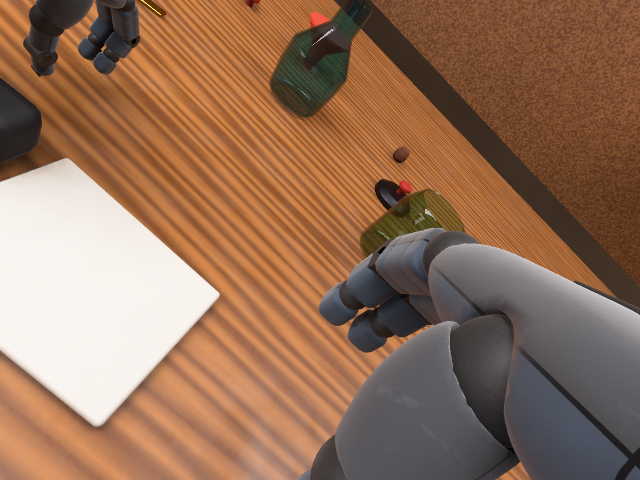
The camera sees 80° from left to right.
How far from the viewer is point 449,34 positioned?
1.445 metres

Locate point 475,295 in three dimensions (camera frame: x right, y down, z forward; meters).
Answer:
(0.032, 0.012, 0.080)

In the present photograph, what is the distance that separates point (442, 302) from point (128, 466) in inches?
9.95

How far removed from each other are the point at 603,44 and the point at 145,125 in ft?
5.094

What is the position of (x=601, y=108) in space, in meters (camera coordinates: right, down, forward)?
(1.025, -0.479, 1.393)

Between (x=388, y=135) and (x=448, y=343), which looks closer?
(x=448, y=343)

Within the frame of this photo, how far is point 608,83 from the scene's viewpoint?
4.430 ft

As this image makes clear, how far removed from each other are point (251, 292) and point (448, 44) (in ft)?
4.772

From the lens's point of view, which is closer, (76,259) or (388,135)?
(76,259)

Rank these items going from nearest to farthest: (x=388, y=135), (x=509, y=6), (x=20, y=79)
1. (x=20, y=79)
2. (x=388, y=135)
3. (x=509, y=6)

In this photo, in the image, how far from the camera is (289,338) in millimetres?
381

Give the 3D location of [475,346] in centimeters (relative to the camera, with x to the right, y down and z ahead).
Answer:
(2.7, 1.9, 6.7)

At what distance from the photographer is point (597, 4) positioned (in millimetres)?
1259

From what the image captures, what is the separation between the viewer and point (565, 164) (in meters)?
1.524

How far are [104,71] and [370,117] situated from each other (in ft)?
1.953

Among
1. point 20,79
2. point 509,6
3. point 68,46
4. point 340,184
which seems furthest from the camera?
point 509,6

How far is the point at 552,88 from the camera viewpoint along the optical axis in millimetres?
1415

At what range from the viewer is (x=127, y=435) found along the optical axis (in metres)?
0.254

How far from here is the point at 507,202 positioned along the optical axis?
1.191m

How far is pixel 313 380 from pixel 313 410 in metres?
0.028

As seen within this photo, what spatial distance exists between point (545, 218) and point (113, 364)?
103.61 inches

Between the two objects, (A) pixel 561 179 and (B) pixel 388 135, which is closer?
(B) pixel 388 135

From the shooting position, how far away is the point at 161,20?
0.555 m
